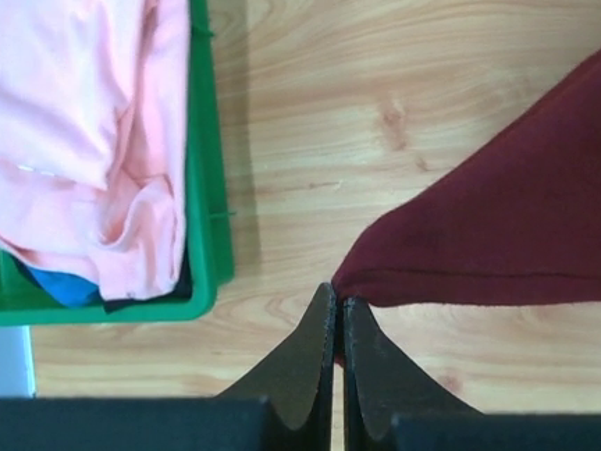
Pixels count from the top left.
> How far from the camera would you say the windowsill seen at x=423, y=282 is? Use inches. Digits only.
not found
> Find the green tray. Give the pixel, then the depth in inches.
x=203, y=167, 14.1 inches
